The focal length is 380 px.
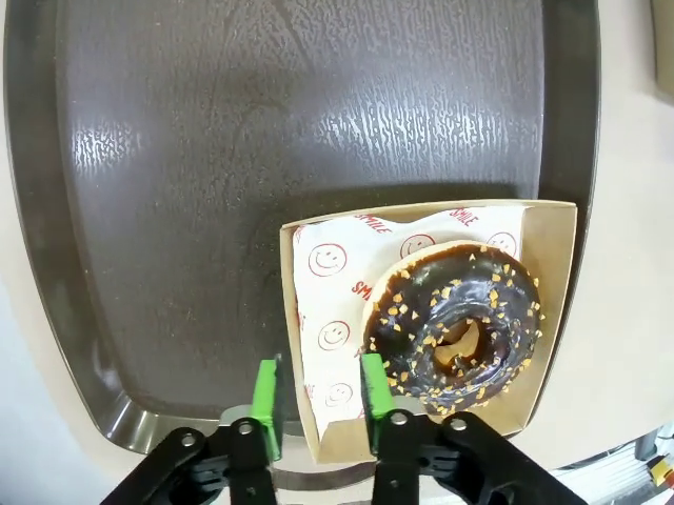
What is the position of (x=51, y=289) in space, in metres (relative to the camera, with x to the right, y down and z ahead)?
(-0.154, 0.016, 0.171)

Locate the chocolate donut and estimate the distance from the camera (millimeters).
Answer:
(453,321), 162 millimeters

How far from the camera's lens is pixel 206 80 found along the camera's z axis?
154 millimetres

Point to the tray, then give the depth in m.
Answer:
(264, 126), 0.164 m

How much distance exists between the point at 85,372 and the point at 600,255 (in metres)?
0.332

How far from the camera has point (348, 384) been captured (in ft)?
0.627

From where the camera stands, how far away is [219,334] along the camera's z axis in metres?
0.205

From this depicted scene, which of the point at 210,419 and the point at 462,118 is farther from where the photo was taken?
the point at 210,419

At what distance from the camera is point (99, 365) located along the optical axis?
0.678 ft

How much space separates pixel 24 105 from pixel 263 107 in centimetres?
12.8

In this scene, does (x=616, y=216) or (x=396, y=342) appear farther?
(x=616, y=216)

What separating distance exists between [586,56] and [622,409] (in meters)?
0.312

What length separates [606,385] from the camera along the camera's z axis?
0.247m

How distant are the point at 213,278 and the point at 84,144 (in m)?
0.098

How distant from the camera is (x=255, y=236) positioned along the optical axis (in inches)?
7.23

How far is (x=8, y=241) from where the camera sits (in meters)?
0.179

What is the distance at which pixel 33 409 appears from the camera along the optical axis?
9.06 inches

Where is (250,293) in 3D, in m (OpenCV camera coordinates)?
(-0.042, 0.017, 0.195)

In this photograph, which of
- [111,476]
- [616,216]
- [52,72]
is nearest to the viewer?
[52,72]
